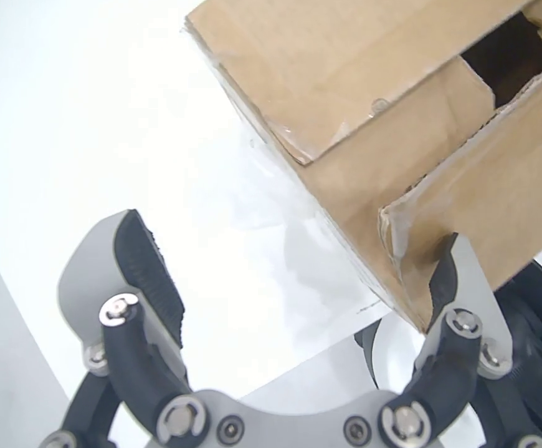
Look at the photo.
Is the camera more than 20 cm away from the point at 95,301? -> Nope.
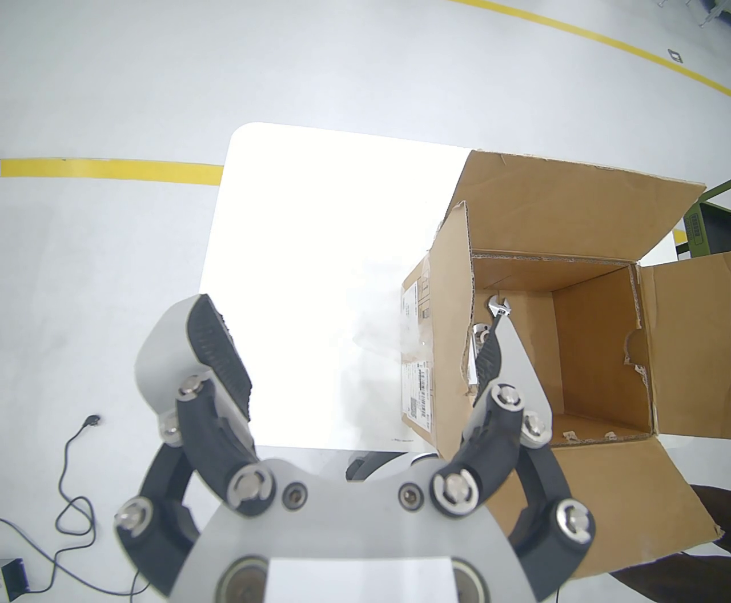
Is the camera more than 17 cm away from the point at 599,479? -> Yep.
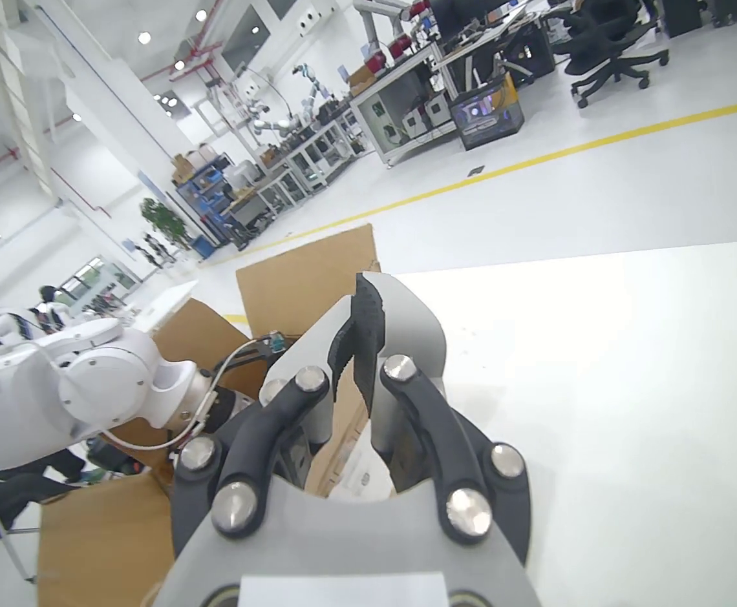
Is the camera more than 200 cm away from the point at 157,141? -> Yep.
